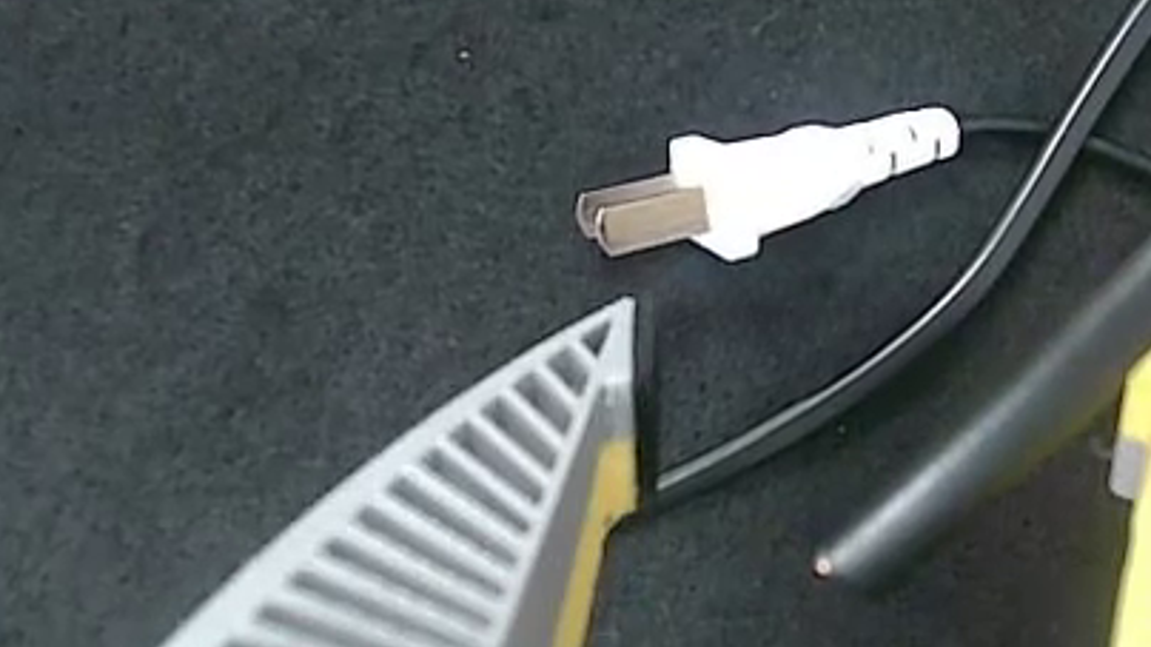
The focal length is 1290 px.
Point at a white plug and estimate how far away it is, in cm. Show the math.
Location: (725, 198)
Endpoints: (576, 212), (887, 178)
Size in pixels = sqrt((887 - 576)^2 + (212 - 178)^2) = 313 px
Actual size: about 4.4 cm
Depth = focal length * actual size / size in pixels = 1290 * 4.4 / 313 = 18.1 cm
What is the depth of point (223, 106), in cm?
18.3
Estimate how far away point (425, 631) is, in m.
0.088
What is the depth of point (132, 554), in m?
0.170
